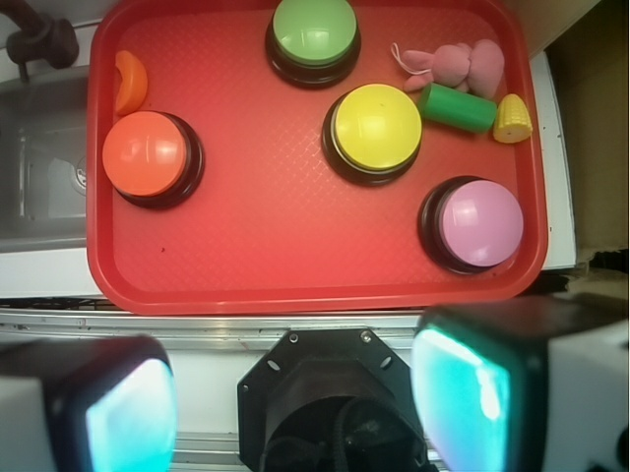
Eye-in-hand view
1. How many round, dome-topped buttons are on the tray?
Four
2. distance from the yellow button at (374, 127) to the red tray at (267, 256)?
6 inches.
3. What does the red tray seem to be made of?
Plastic
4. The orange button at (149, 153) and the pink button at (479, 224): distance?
11 inches.
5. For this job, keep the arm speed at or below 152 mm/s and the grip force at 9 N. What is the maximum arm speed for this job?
The maximum arm speed is 152 mm/s.
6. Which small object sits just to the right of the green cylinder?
The small yellow corn-like piece
